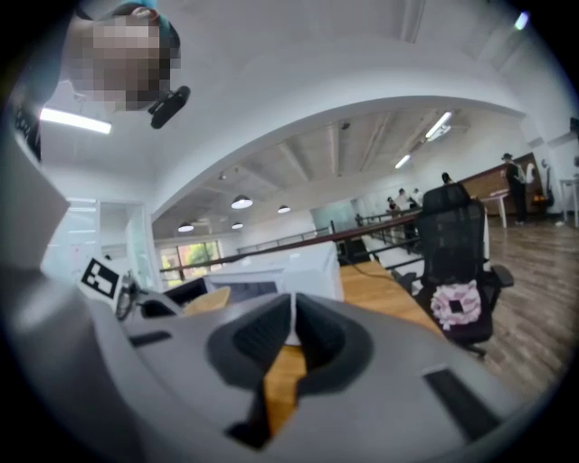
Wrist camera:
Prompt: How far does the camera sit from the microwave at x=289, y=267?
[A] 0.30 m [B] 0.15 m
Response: A

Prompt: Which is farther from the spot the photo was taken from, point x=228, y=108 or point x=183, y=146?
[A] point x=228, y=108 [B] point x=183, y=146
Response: B

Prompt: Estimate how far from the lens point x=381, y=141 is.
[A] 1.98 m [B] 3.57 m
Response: B

